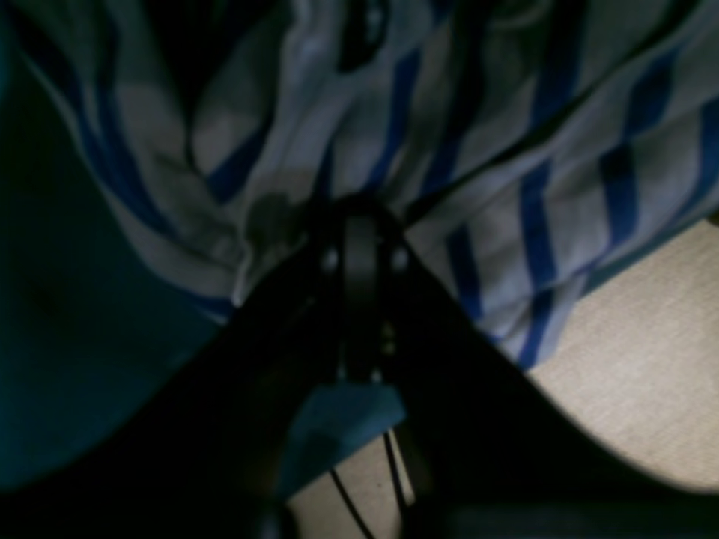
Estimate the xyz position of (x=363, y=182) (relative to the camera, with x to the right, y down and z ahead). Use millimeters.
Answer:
(1, -24, 111)

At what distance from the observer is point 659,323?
983mm

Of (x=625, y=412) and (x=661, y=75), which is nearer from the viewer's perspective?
(x=661, y=75)

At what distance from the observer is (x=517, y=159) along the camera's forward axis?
0.113 m

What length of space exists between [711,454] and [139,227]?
148.5 cm

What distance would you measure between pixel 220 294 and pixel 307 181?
0.132ft

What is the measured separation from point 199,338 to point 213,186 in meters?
0.048

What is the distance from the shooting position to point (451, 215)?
118 mm

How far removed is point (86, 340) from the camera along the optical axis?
0.124m

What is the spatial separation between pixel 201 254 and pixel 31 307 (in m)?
0.057

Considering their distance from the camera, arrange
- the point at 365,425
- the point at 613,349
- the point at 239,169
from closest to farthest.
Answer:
1. the point at 239,169
2. the point at 365,425
3. the point at 613,349

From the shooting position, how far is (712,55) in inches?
4.49

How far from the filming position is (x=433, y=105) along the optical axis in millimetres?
108

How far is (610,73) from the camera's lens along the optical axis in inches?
4.39

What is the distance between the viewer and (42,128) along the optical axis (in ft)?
0.358

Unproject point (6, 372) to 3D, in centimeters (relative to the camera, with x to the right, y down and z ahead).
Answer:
(-11.0, 3.2, 12.5)

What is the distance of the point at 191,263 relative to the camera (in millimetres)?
114

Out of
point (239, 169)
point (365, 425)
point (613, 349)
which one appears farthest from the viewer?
point (613, 349)

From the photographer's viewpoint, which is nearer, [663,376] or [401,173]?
[401,173]

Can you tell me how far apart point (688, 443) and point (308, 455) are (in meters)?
1.340

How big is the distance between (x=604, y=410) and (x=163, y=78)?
1.214 metres

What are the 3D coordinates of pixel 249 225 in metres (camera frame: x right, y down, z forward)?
(-0.030, -0.012, 0.111)
